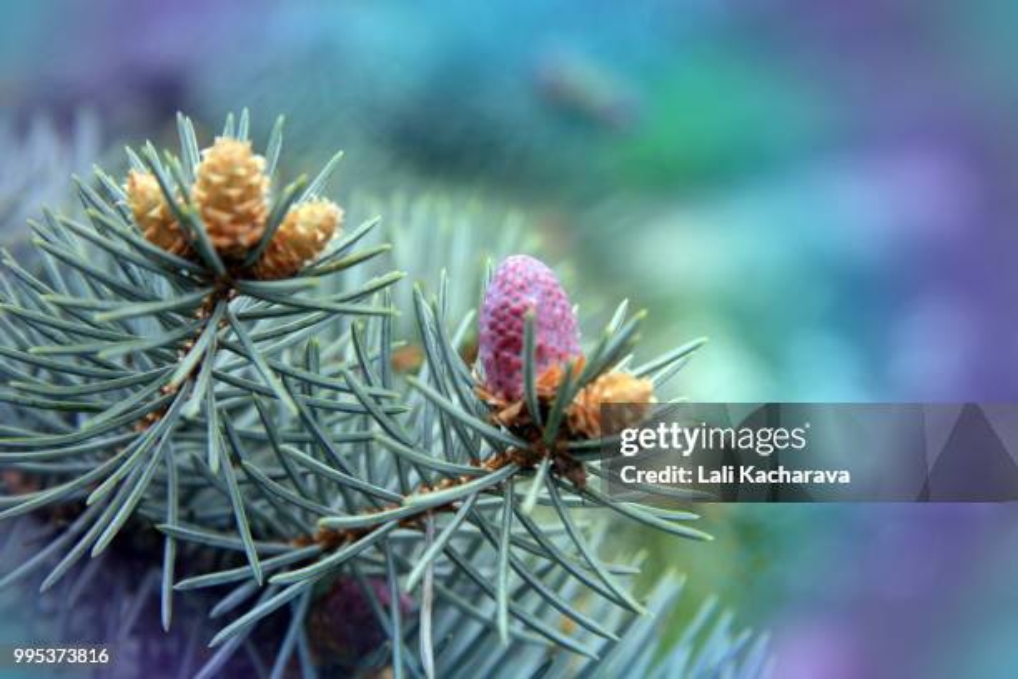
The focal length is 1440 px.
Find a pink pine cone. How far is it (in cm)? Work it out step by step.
Position in the image: (509, 323)
Edges: (509, 398), (536, 260)
Span in pixels = √((536 - 509)² + (398 - 260)²) = 141 px
Actual span ≈ 2.4 cm
Distance = focal length × actual span / span in pixels = 1440 × 2.4 / 141 = 24.5 cm
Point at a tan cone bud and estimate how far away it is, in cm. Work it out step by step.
Position in the image: (232, 195)
Edges: (228, 138), (237, 257)
Span in pixels = √((237 - 228)² + (257 - 138)²) = 119 px
Actual span ≈ 1.9 cm
Distance = focal length × actual span / span in pixels = 1440 × 1.9 / 119 = 23.0 cm
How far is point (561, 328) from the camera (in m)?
0.247
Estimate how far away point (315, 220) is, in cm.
23.7
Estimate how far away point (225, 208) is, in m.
0.231
